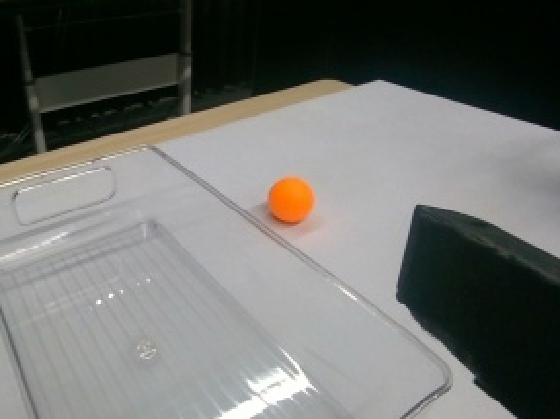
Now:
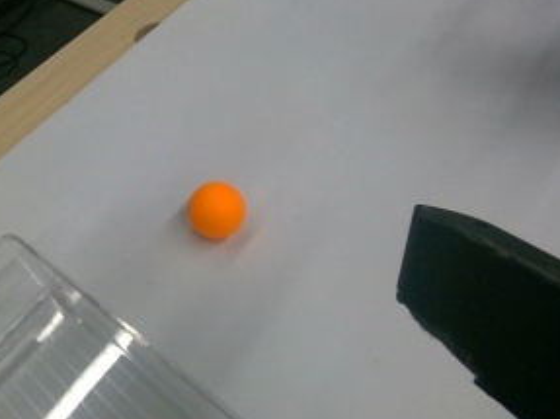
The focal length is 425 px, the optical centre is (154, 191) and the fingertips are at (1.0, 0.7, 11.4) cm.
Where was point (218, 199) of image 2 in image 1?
[292, 188]
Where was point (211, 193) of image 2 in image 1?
[288, 184]
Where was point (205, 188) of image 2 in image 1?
[284, 180]
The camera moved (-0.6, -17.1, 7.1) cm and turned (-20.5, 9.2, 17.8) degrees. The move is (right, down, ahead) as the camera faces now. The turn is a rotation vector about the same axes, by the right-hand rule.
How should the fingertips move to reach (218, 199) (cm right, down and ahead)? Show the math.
In image 1: (292, 188)
Lens distortion: small
Without the rotation = (292, 188) rotated by (20.5, -9.2, -17.8) degrees = (196, -1)
Shift in y = -1 - 199 = -200 px
Pixels from centre = -1 - 191 = -192 px
Depth = (focal length × move down - pixels from centre × move ahead) / shift = (425 × (-17.1) - (-192) × 7.1) / (-200) = (-7267.5 - (-1363.2)) / (-200) = -5904.3 / (-200) = 29.5 cm
Right of the camera = (x - centre x) × depth / focal length = (218 - 154) × 29.5 / 425 = 4.4 cm
Down from the camera = (y - centre y) × depth / focal length = (199 - 191) × 29.5 / 425 = 0.6 cm
From the fingertips = (right, down, depth) - fingertips = (4.4, 0.6, 29.5) - (1.0, 0.7, 11.4) = (3.4, -0.1, 18.1) cm
Between the fingers? no
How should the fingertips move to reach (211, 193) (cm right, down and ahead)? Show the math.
In image 1: (288, 184)
Lens distortion: small
Without the rotation = (288, 184) rotated by (20.5, -9.2, -17.8) degrees = (191, -4)
Shift in y = -4 - 193 = -197 px
Pixels from centre = -4 - 191 = -195 px
Depth = (focal length × move down - pixels from centre × move ahead) / shift = (425 × (-17.1) - (-195) × 7.1) / (-197) = (-7267.5 - (-1384.5)) / (-197) = -5883 / (-197) = 29.9 cm
Right of the camera = (x - centre x) × depth / focal length = (211 - 154) × 29.9 / 425 = 4.0 cm
Down from the camera = (y - centre y) × depth / focal length = (193 - 191) × 29.9 / 425 = 0.1 cm
From the fingertips = (right, down, depth) - fingertips = (4.0, 0.1, 29.9) - (1.0, 0.7, 11.4) = (3.0, -0.6, 18.5) cm
Between the fingers? no
